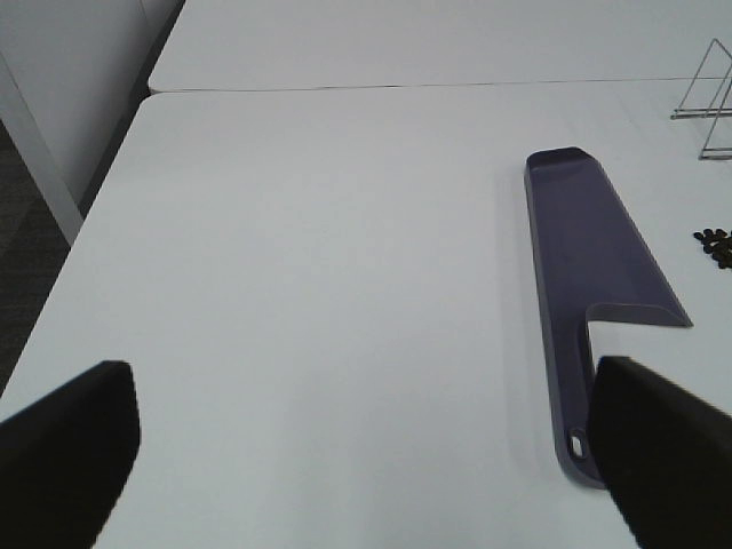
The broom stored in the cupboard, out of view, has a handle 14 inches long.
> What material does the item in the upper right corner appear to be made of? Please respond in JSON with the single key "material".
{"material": "metal"}
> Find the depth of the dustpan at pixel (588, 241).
~49.2 centimetres
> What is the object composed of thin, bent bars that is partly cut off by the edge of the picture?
It appears to be a wire rack.
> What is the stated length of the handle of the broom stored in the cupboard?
14 inches
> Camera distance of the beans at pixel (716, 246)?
~48.7 centimetres
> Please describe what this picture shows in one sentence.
A white tabletop is seen from above, with a dark, flat, handled object, a small cluster of black pieces and part of a wire rack on its right side, and dark gripper fingers at the lower edges of the view.
